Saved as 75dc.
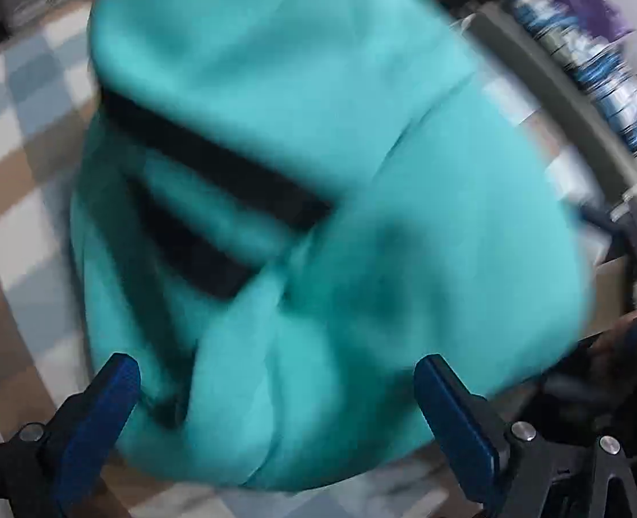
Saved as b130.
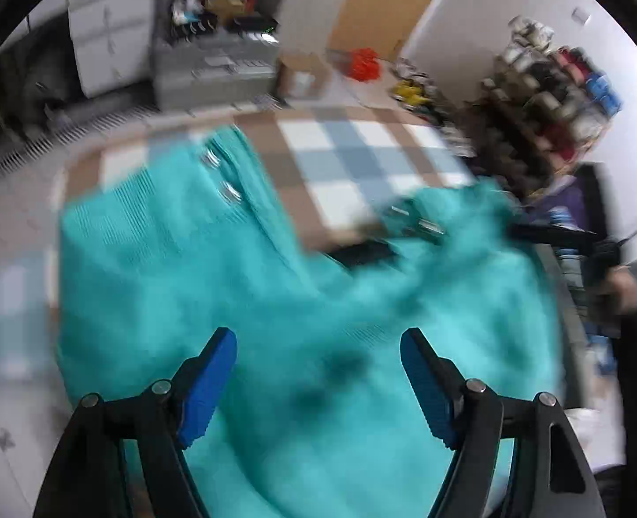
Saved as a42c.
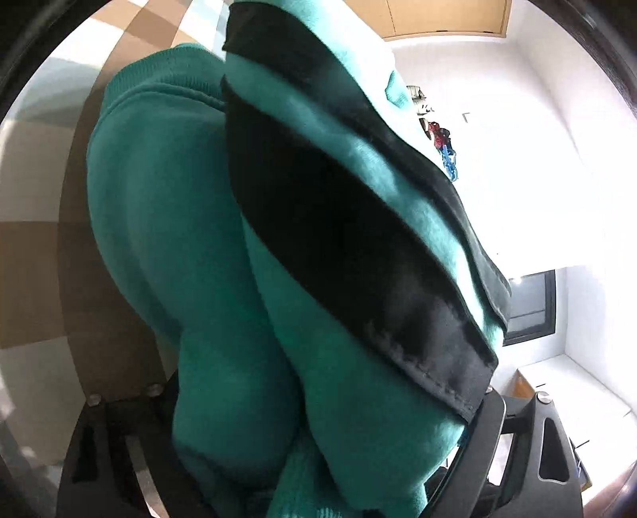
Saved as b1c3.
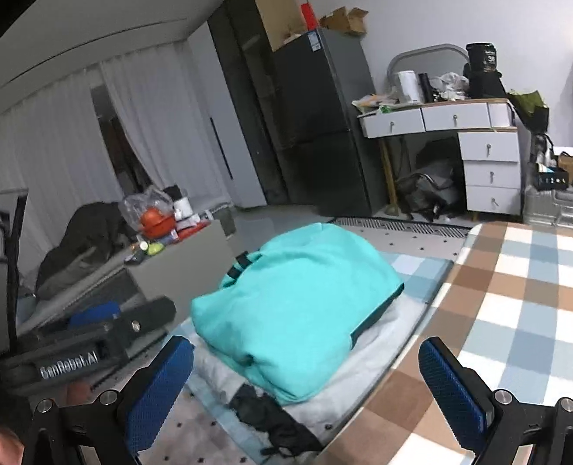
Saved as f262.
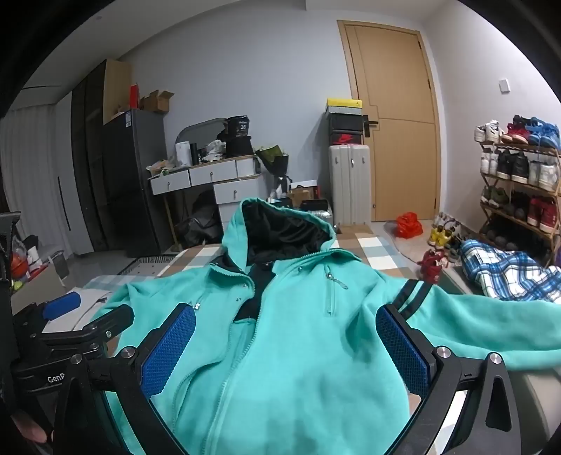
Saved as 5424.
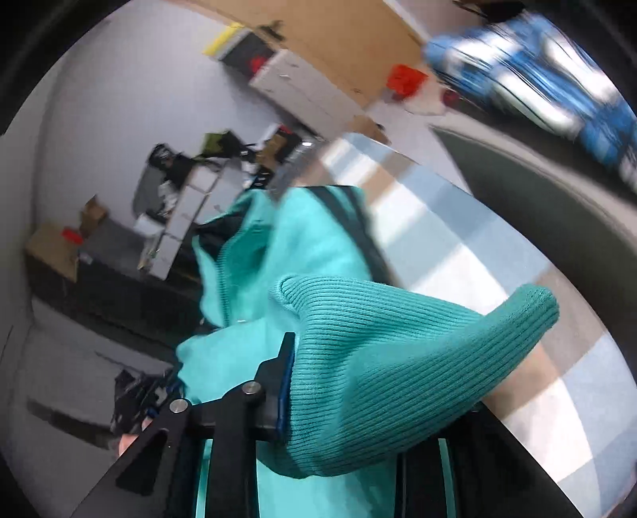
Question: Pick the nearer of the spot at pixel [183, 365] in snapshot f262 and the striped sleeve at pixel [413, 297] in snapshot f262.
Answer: Of the spot at pixel [183, 365] in snapshot f262 and the striped sleeve at pixel [413, 297] in snapshot f262, the lower depth value goes to the spot at pixel [183, 365] in snapshot f262.

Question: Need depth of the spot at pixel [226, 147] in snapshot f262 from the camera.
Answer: The distance between the lens and the spot at pixel [226, 147] in snapshot f262 is 141.0 cm.

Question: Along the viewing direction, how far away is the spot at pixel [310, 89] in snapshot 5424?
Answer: The camera sees the spot at pixel [310, 89] in snapshot 5424 at a depth of 97.8 cm.

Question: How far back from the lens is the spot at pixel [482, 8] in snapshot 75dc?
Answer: From the lens, the spot at pixel [482, 8] in snapshot 75dc is about 34.1 cm away.

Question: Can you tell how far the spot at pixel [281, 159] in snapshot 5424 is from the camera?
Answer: The depth of the spot at pixel [281, 159] in snapshot 5424 is 109.2 cm.

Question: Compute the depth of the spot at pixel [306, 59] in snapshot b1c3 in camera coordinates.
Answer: Seen from the camera, the spot at pixel [306, 59] in snapshot b1c3 lies at a depth of 146.8 cm.

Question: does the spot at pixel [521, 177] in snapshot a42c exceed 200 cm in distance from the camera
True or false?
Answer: False.

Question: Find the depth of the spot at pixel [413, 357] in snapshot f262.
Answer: The camera sees the spot at pixel [413, 357] in snapshot f262 at a depth of 6.4 cm.

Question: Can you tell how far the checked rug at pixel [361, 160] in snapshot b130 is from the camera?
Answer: The distance between the lens and the checked rug at pixel [361, 160] in snapshot b130 is 36.2 cm.

